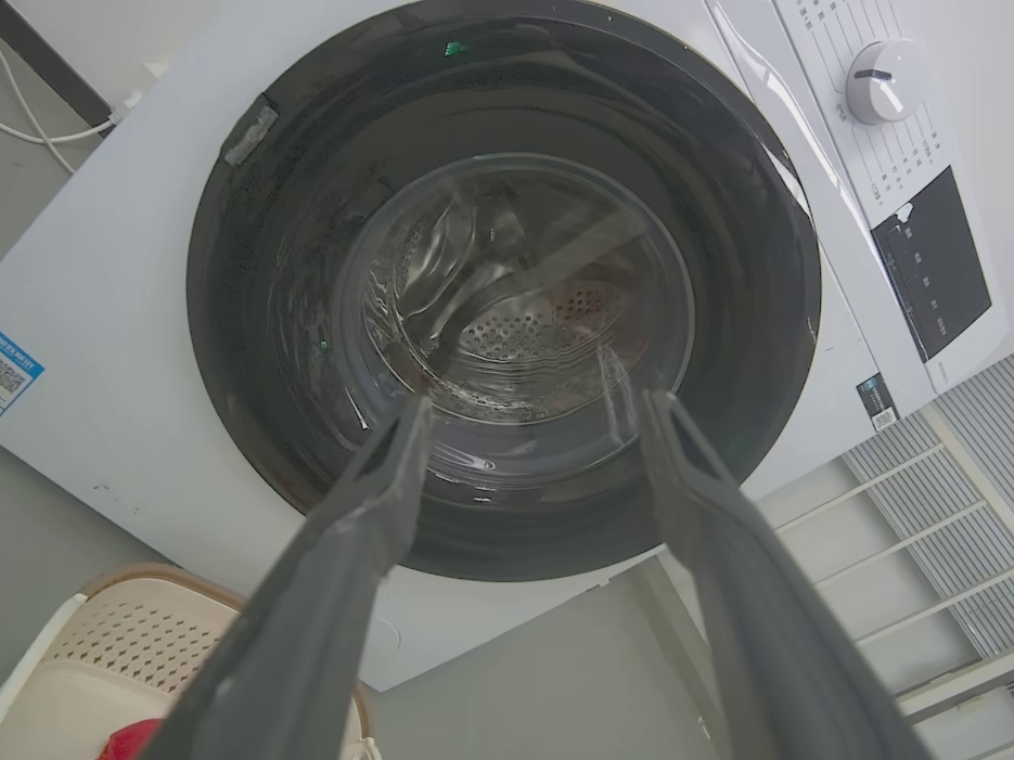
Prompt: Would nudging the camera rightward bring the white dial @ x=888, y=77 closer to the middle of the view?
Response: yes

Prompt: If you stood in front of the camera looking at it, would the white dial @ x=888, y=77 be on your right?
Response: no

